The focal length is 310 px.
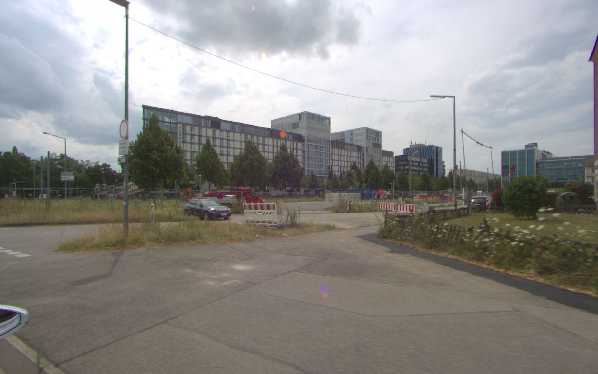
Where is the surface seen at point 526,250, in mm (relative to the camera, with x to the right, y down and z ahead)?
(4170, 1025, 5620)

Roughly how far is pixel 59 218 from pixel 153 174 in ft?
121

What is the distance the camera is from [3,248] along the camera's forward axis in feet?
30.7

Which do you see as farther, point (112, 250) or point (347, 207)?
point (347, 207)

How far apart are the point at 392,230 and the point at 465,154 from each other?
14.4 metres

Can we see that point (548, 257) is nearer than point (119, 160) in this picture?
Yes

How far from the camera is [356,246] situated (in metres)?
8.92

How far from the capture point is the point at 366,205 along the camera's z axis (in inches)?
1317

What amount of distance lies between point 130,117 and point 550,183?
17199mm

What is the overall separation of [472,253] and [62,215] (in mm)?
20683

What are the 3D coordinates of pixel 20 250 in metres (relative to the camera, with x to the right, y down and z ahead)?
(-8.21, 1.63, 9.01)

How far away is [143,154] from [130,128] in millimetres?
44926

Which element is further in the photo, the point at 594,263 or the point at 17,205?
the point at 17,205

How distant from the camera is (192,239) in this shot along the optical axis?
30.8 feet

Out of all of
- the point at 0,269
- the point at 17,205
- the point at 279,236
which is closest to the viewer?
the point at 0,269

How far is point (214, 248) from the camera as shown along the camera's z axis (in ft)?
26.9

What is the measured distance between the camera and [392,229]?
32.5 ft

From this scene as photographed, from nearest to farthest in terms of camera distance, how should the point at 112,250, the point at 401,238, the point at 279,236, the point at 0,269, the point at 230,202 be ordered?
the point at 0,269
the point at 112,250
the point at 401,238
the point at 279,236
the point at 230,202

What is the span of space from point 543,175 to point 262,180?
54892 millimetres

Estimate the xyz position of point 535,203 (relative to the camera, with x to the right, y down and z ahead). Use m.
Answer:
(11.18, 0.49, 14.50)

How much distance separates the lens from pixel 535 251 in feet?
18.0

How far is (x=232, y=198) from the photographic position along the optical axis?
30274mm

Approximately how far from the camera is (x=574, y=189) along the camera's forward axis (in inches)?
1011
